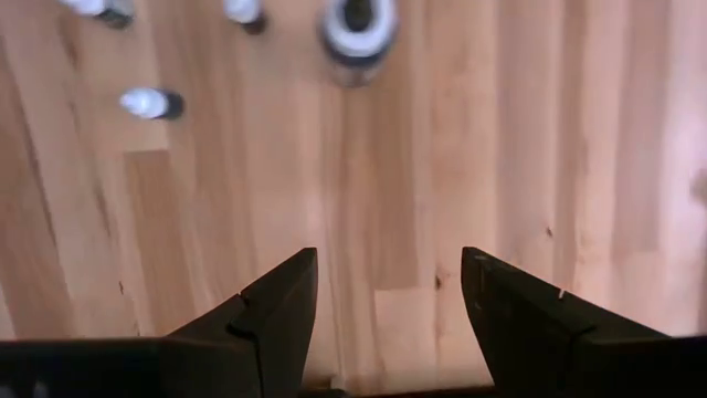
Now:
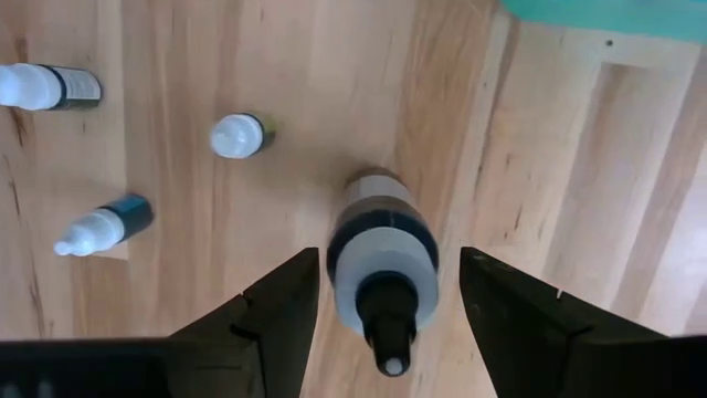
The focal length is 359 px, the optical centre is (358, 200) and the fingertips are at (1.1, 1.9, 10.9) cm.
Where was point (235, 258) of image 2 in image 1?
[253, 135]
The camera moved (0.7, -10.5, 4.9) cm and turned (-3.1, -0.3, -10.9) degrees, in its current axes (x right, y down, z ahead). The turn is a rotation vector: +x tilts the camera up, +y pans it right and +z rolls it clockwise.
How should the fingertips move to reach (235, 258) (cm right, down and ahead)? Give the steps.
Match in image 1: (253, 135)
Lens distortion: small
Corrected for the turn = (253, 135) rotated by (3.1, 0.3, 10.9) degrees = (270, 96)
Parallax in y = 96 - 258 = -162 px
Pixels from centre = 96 - 200 = -104 px
Depth = (focal length * move down - pixels from centre * move ahead) / parallax = (359 * (-10.5) - (-104) * 4.9) / (-162) = (-3769.5 - (-509.6)) / (-162) = -3259.9 / (-162) = 20.1 cm
Right of the camera = (x - centre x) * depth / focal length = (235 - 358) * 20.1 / 359 = -6.9 cm
Down from the camera = (y - centre y) * depth / focal length = (258 - 200) * 20.1 / 359 = 3.2 cm
From the fingertips = (right, down, depth) - fingertips = (-6.9, 3.2, 20.1) - (1.1, 1.9, 10.9) = (-8.0, 1.3, 9.2) cm
Is that point where the fingertips would close? no
